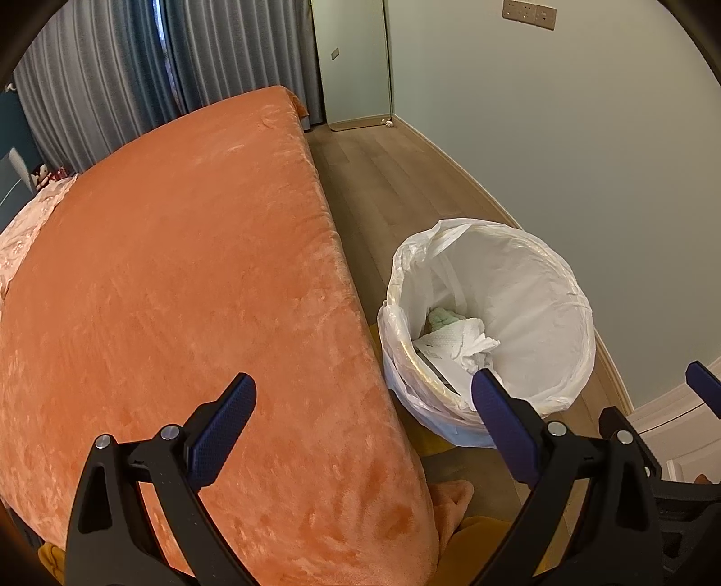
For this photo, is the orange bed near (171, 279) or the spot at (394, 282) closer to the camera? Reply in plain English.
The spot at (394, 282), it seems.
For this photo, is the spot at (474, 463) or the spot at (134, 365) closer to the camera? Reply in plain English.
The spot at (134, 365), it seems.
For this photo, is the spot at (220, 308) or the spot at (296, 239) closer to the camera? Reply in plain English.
The spot at (220, 308), it seems.
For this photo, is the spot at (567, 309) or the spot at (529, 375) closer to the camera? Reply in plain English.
The spot at (567, 309), it seems.
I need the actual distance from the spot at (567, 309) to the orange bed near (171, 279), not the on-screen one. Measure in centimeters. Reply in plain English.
I get 54.9 centimeters.
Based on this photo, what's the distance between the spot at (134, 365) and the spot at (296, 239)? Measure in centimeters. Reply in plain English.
Roughly 28.7 centimeters.
